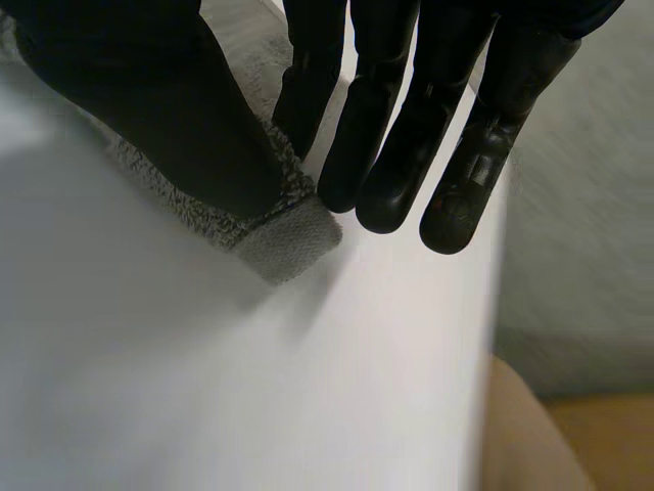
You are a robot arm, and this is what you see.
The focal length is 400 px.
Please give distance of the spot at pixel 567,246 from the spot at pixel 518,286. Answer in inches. 4.9 in
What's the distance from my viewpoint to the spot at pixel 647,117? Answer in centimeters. 54.4 cm
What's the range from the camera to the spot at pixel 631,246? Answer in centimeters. 64.0 cm
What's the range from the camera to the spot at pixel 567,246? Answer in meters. 0.687 m
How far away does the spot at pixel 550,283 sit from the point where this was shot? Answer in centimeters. 74.1 cm
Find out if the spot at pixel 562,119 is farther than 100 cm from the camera no
